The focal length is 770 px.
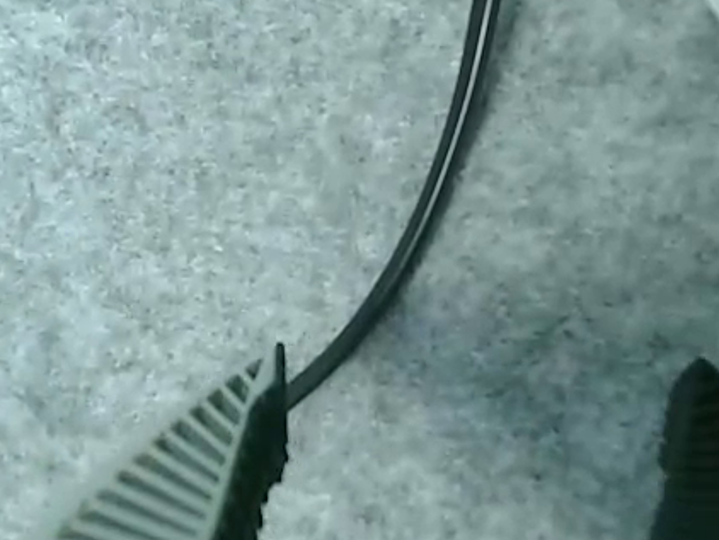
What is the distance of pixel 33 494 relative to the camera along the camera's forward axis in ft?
0.640

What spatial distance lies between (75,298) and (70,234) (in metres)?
0.015

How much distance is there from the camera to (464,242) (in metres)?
0.157

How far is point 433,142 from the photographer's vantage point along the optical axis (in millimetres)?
162

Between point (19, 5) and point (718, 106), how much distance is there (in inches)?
5.75

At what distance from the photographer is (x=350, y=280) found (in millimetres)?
172

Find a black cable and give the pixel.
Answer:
[450,154]

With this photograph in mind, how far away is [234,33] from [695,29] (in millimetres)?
91

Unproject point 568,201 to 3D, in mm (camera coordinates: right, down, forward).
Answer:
(41, -14, 153)

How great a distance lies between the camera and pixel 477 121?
0.498ft

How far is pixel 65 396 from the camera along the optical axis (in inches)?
7.37

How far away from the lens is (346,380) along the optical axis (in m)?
0.169

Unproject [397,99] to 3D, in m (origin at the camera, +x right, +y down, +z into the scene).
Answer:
(0.008, -0.036, 0.161)

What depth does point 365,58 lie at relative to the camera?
15.9cm

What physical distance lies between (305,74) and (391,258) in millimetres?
43
